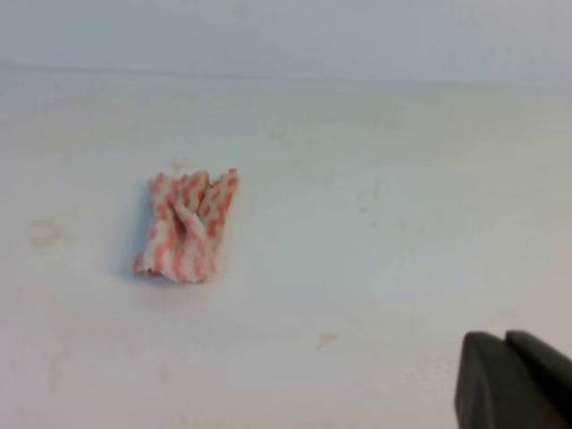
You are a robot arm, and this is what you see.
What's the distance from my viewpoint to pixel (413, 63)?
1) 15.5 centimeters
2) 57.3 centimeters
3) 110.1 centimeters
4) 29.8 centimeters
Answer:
2)
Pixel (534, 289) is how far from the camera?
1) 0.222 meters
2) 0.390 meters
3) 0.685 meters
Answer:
2)
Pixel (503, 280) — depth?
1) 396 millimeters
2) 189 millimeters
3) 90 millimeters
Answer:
1)
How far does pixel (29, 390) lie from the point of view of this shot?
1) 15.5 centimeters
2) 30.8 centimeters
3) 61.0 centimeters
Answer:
2)
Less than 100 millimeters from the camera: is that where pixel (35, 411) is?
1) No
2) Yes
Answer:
1)
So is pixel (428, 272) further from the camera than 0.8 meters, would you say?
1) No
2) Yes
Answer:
1)
